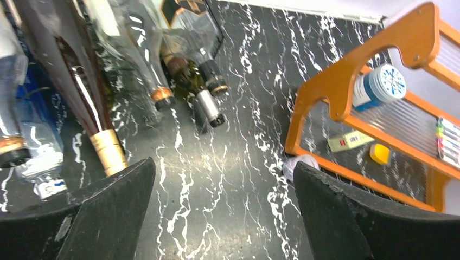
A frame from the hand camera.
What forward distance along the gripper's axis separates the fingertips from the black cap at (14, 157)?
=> about 5.0 cm
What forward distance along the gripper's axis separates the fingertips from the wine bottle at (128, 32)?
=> about 21.9 cm
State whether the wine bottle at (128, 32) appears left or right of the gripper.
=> left
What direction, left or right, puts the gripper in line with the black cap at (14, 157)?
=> left
